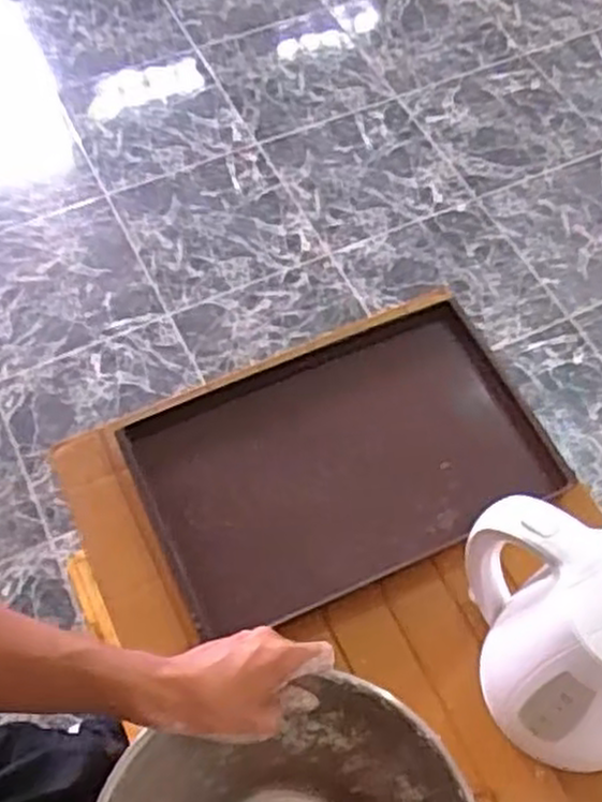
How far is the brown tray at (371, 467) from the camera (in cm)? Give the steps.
Opposite edges: (161, 548), (513, 389)
Actual size ~ 36.7 cm
Size in pixels = sqrt((513 - 161)**2 + (548 - 389)**2) = 386 px
Focal length ~ 830 px
Depth = focal length * actual size / size in pixels = 830 * 36.7 / 386 = 78.9 cm
